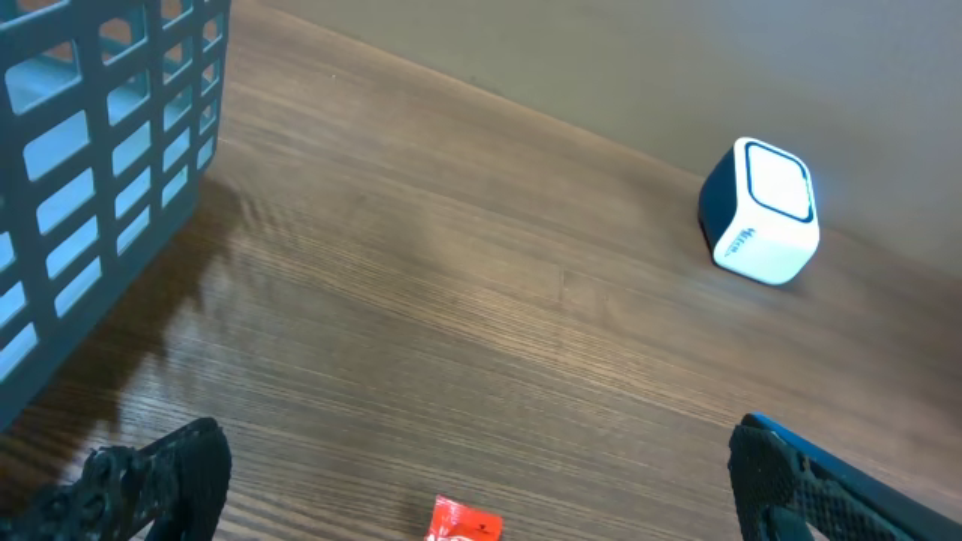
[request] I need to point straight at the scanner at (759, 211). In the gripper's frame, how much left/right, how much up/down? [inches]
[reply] 9.9 inches to the right, 2.8 inches down
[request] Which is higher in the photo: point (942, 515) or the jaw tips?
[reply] the jaw tips
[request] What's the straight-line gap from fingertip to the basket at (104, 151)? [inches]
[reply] ~6.7 inches
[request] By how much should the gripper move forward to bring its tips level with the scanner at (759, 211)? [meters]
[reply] ~0.349 meters
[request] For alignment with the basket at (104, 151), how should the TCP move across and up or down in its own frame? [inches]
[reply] 5.2 inches to the left, 1.4 inches up
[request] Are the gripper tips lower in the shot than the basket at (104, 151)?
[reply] yes
